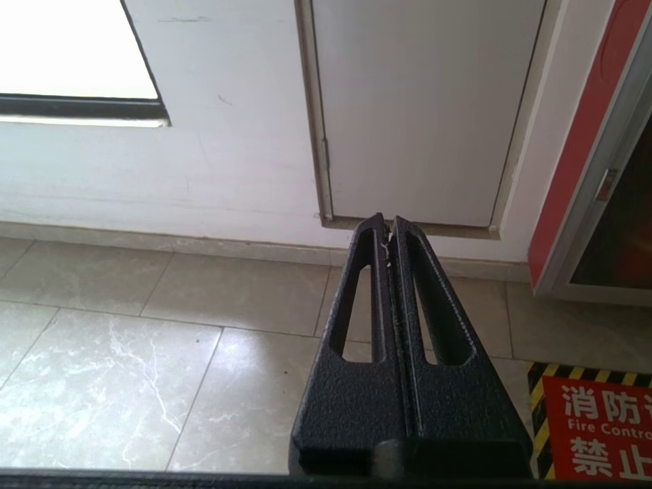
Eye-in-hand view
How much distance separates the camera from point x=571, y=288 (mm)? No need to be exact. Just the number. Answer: 1194
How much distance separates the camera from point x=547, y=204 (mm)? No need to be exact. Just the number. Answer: 1182
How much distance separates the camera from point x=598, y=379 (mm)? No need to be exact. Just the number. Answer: 1205
